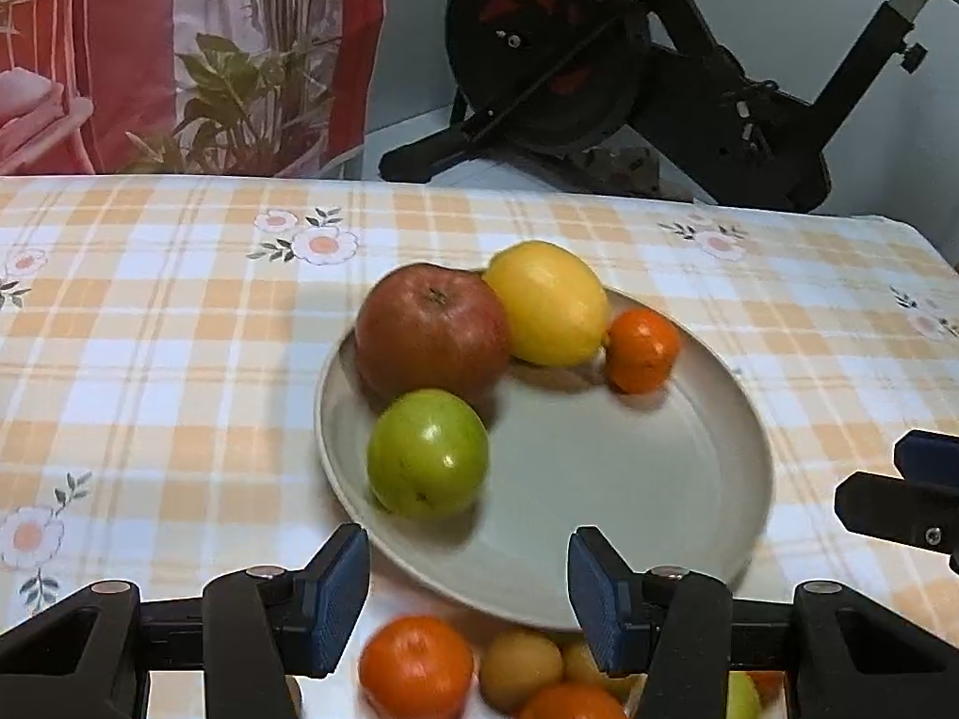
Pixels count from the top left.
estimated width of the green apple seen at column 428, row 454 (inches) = 1.8
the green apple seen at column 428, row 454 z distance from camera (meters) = 0.247
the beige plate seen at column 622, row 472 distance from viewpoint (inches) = 11.9
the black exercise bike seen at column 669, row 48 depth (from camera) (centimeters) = 116.3
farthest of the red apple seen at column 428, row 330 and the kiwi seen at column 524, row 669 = red apple
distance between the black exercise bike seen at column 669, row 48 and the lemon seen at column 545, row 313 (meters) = 1.085
